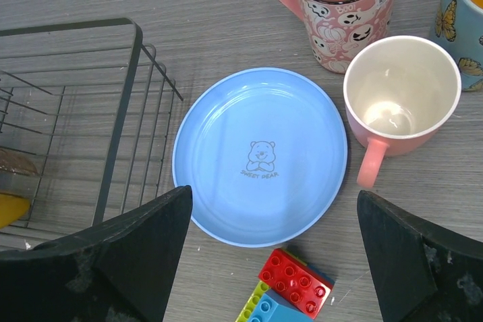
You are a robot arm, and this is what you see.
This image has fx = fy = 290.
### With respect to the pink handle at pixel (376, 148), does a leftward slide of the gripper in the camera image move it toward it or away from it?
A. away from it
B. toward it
A

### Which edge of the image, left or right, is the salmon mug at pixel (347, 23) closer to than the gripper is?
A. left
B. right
B

